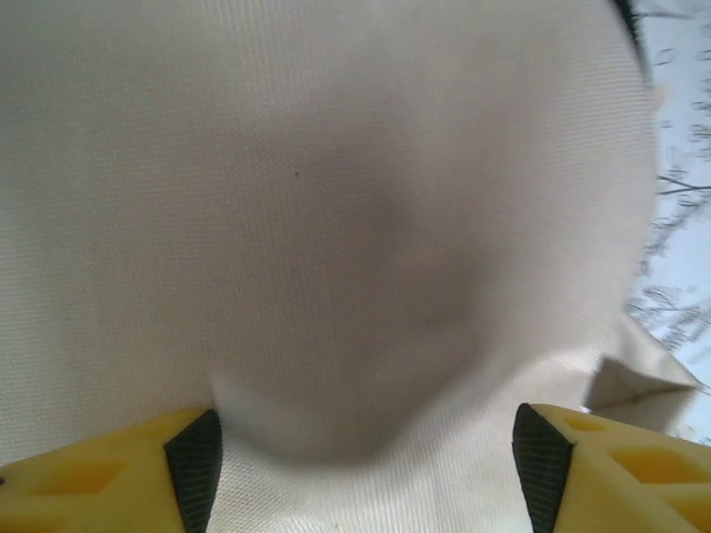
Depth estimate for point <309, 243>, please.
3.6 in.
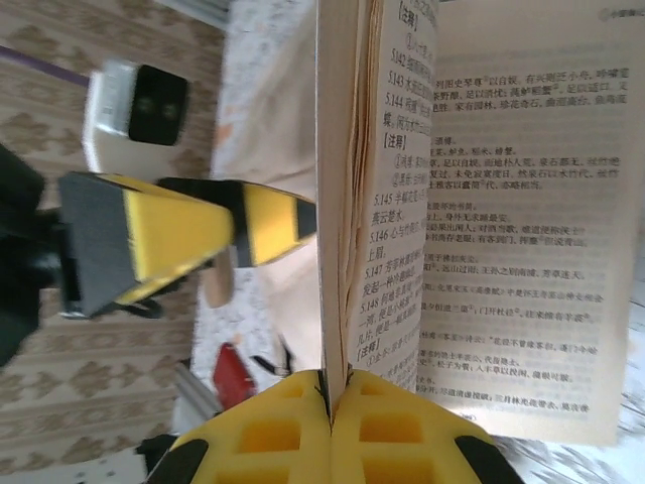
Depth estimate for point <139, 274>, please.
5.9 in.
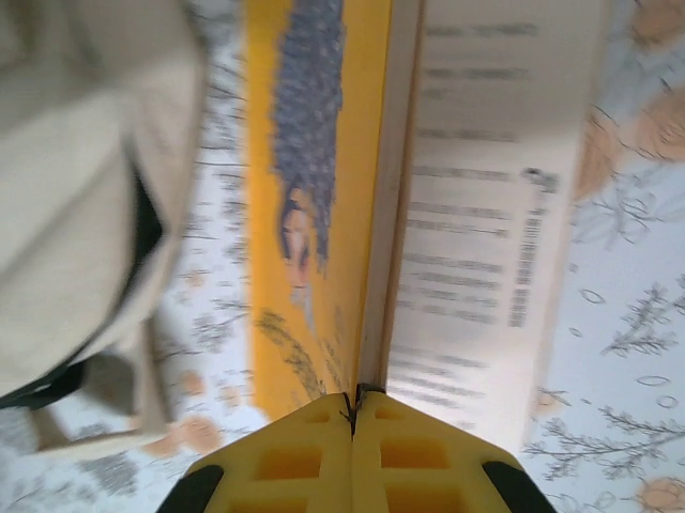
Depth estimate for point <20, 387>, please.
8.3 in.
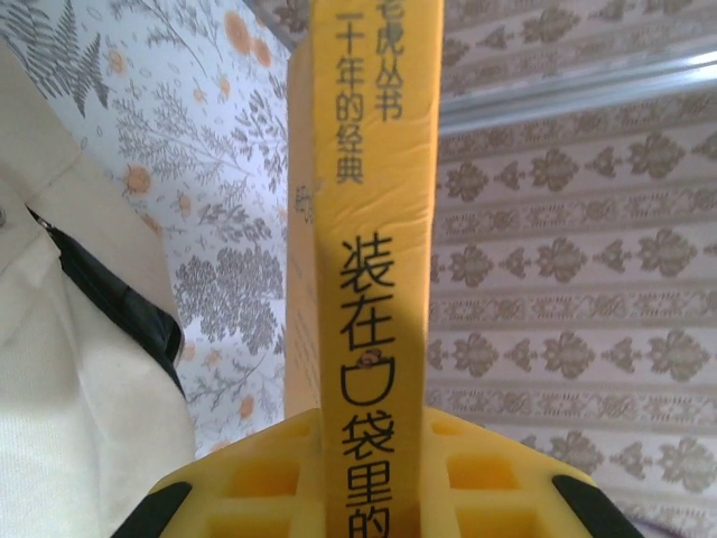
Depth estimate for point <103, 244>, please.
9.9 in.
